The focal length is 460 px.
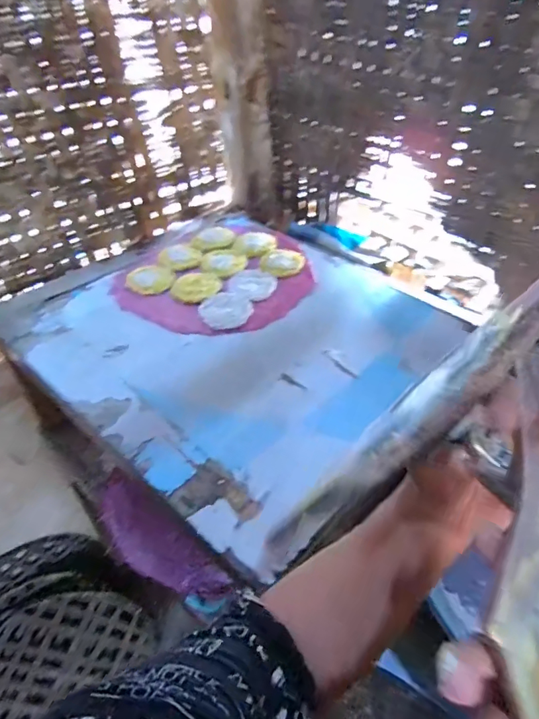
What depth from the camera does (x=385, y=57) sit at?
0.838 meters

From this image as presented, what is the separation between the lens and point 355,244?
1.179m

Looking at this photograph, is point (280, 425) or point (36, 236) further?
point (36, 236)

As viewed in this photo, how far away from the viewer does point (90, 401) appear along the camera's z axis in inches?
23.95

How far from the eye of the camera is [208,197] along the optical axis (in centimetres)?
119.5

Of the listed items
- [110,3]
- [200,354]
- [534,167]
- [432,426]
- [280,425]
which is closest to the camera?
[432,426]

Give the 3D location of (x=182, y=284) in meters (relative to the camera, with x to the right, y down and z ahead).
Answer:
(-0.145, -0.125, 0.782)

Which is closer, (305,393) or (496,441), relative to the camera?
(496,441)

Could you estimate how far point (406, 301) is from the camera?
790 mm

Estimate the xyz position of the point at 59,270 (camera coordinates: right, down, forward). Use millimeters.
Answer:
(-448, -192, 1014)

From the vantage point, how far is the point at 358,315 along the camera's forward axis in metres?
0.757

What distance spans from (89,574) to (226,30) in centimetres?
130.0

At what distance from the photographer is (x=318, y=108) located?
101.7 cm

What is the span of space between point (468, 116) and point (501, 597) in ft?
2.721

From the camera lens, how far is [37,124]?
2.929 feet

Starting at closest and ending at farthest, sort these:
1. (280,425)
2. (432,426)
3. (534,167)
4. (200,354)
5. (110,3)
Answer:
1. (432,426)
2. (280,425)
3. (200,354)
4. (534,167)
5. (110,3)

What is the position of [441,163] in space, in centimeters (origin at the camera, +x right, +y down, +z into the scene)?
(32.9, -37.2, 86.8)

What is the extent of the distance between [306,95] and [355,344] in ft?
2.088

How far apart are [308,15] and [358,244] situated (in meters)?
0.487

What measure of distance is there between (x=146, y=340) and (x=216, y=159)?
668mm

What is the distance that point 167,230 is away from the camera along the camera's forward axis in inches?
45.57

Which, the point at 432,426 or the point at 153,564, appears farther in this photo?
the point at 153,564

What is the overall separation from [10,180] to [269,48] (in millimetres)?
592
